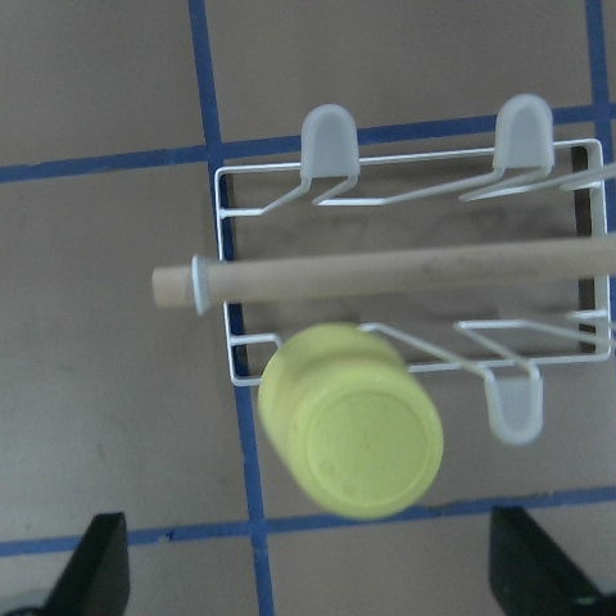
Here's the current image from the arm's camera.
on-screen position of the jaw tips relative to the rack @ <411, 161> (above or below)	below
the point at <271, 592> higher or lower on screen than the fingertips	lower
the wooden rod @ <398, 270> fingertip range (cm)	8.3
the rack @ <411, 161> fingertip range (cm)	26.2
